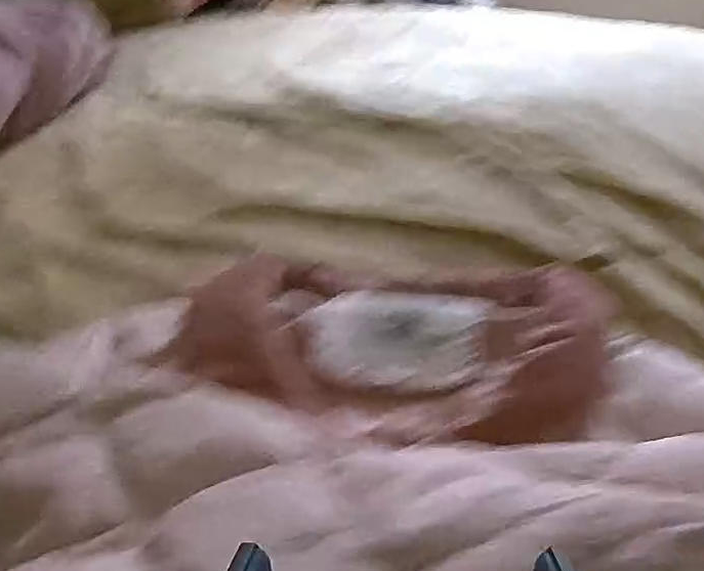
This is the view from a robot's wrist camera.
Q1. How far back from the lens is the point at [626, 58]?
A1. roughly 940 millimetres

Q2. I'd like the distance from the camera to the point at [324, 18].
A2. roughly 1355 millimetres

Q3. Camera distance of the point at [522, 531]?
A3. roughly 193 millimetres

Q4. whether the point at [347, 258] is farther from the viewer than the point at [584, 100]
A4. no

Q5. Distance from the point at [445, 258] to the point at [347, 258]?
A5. roughly 73 millimetres

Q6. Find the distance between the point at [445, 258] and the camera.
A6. roughly 463 millimetres

